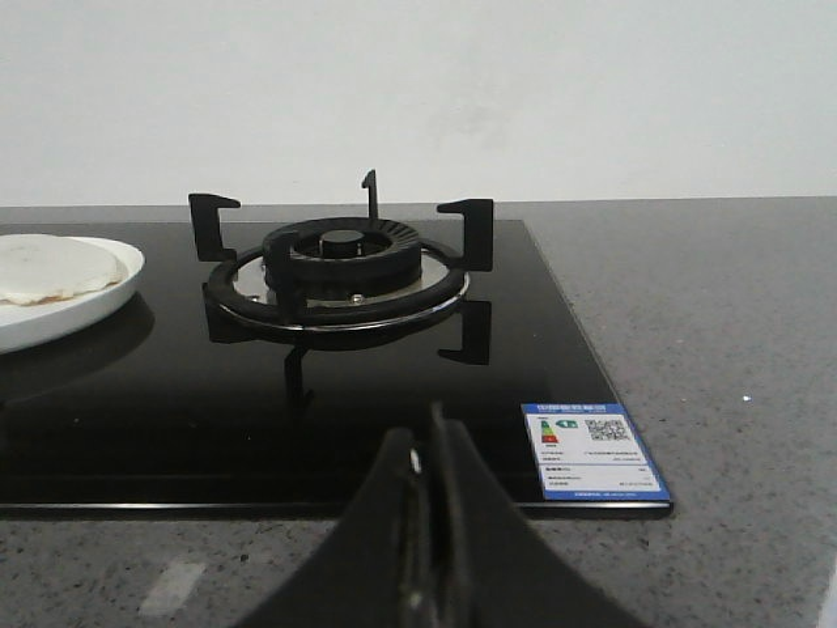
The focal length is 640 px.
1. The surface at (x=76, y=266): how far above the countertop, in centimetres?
2
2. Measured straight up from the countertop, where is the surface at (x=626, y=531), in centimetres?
0
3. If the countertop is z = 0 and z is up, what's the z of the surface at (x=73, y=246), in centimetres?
3
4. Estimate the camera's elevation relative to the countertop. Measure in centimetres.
16
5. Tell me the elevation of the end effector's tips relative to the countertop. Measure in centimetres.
9
